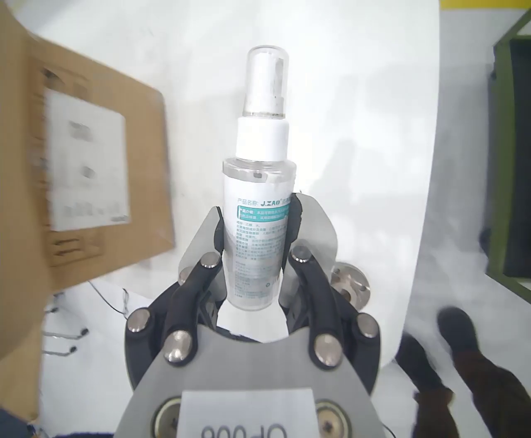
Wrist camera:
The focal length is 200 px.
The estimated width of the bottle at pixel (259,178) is 3.4 centimetres.
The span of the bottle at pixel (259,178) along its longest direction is 13.2 centimetres.
